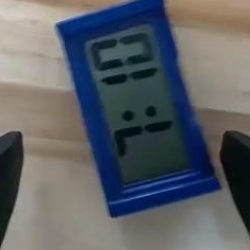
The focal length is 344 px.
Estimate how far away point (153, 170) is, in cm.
10.5
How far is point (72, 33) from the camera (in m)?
0.106
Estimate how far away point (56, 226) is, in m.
0.118
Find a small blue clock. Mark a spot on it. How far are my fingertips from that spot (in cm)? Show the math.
Where the fingertips would meet: pixel (125, 144), depth ≈ 11.0 cm
Small blue clock: pixel (138, 117), depth ≈ 10.6 cm
Ahead = object depth - fingertip depth = 10.6 - 11.0 = -0.4 cm
Right of the fingertips ≈ 0.4 cm
Down from the fingertips ≈ -0.9 cm
Straight-line distance = √(ahead² + right² + down²) = √((-0.4)² + 0.4² + (-0.9)²) = 1.1 cm
